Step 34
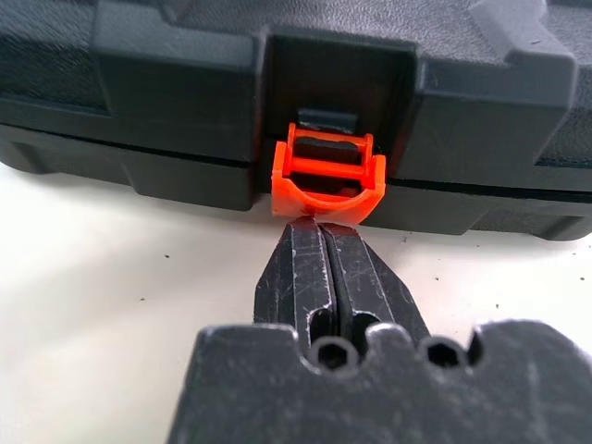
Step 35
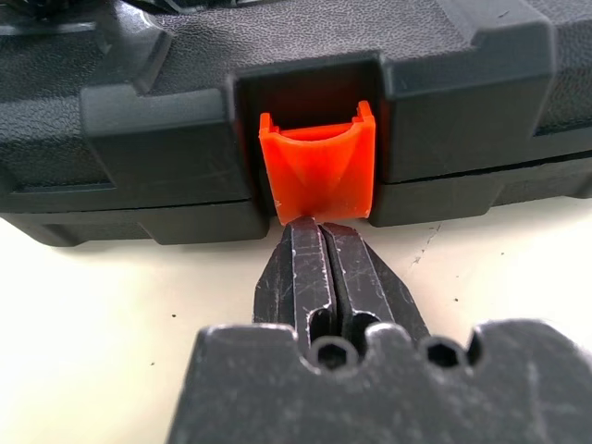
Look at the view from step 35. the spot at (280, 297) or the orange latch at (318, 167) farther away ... orange latch at (318, 167)
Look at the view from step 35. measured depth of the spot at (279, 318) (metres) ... 0.062
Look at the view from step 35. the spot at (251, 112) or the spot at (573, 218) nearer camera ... spot at (251, 112)
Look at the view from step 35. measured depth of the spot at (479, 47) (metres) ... 0.077
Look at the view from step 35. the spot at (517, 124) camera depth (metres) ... 0.085
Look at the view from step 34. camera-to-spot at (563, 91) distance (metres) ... 0.075
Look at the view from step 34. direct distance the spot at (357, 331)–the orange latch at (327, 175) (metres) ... 0.039
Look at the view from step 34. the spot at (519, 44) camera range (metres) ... 0.078
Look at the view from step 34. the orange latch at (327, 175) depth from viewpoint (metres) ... 0.087
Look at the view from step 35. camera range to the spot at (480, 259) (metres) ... 0.115
